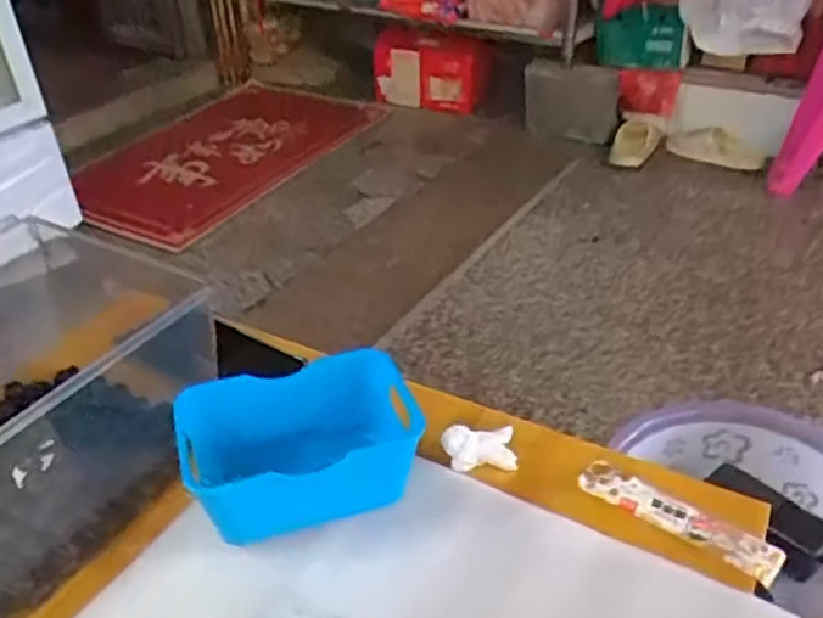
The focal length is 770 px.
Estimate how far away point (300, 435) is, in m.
0.489
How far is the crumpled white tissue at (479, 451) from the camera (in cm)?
56.3
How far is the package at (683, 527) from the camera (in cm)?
51.0
